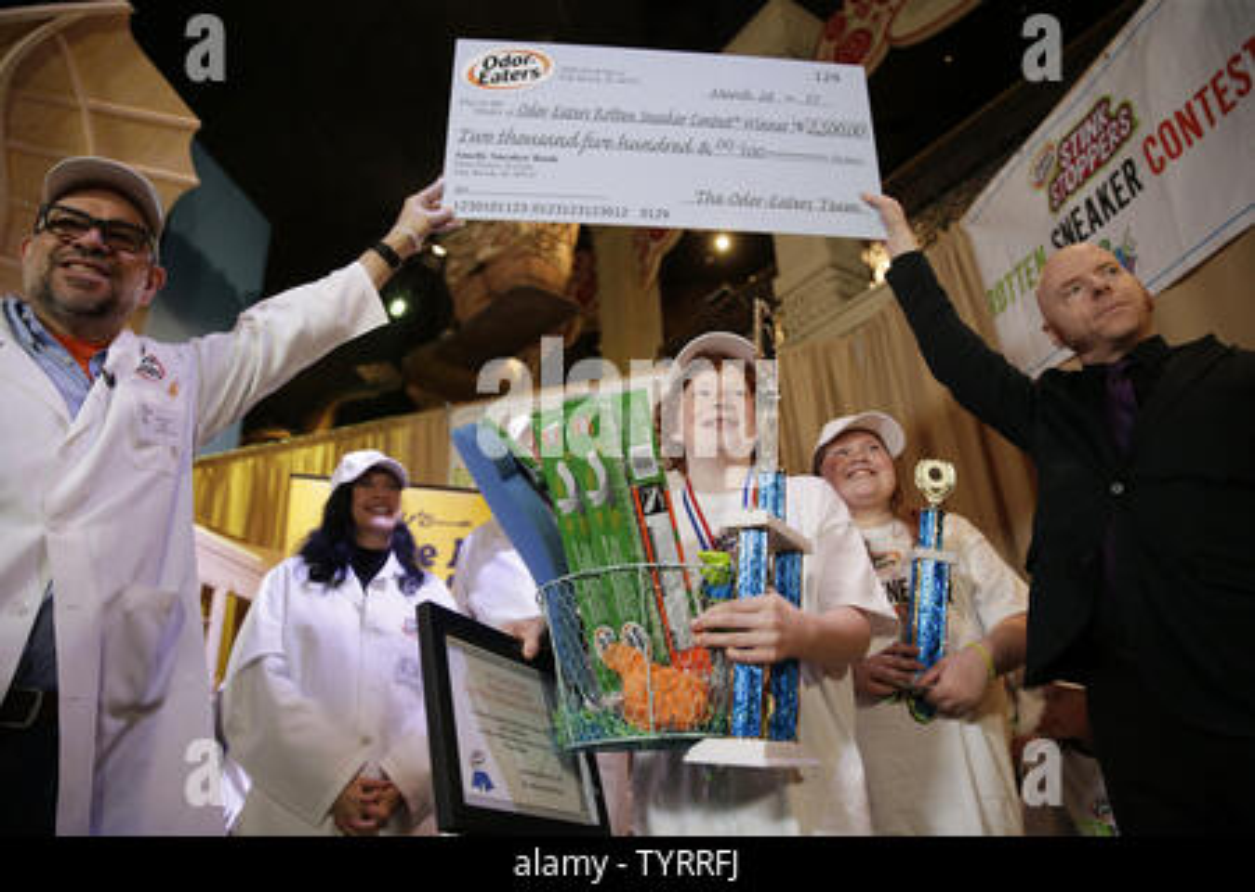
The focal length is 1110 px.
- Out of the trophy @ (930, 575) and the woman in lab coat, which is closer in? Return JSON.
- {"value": "trophy"}
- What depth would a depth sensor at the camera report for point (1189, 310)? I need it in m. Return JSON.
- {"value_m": 2.12}
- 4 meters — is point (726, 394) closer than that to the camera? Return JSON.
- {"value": true}
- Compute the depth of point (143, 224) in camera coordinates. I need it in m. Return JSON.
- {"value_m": 1.70}
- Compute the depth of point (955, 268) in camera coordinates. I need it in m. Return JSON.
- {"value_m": 2.79}
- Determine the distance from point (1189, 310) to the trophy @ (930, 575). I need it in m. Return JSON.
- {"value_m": 0.89}
